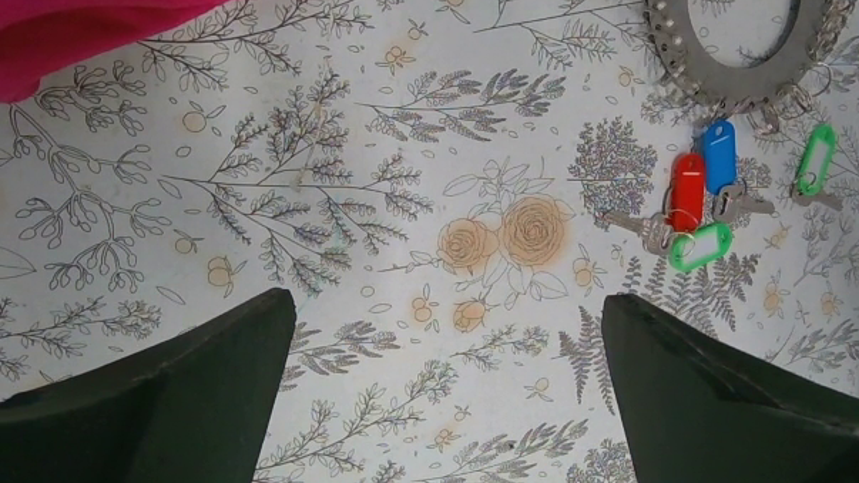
To keep a napkin apart from the green-tagged key at (x=694, y=248), which side of the photo, left or right, should it be placed on?
Left.

Would shifting the gripper to the left, as the camera sees it, shrink its sideways misalignment with the red-tagged key at (x=688, y=175)?
No.

Pushing it away from the image centre, which direction does the red-tagged key at (x=688, y=175) go: left or right?
Right.

